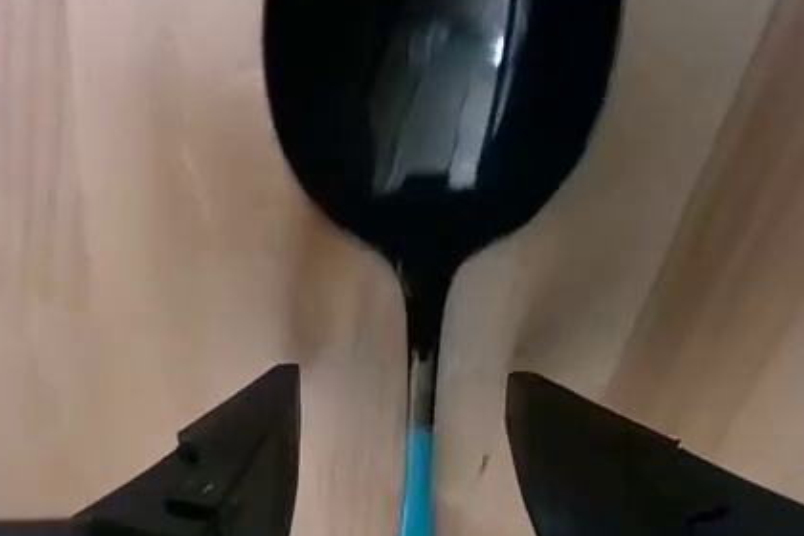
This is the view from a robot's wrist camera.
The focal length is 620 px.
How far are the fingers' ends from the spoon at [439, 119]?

about 48 mm

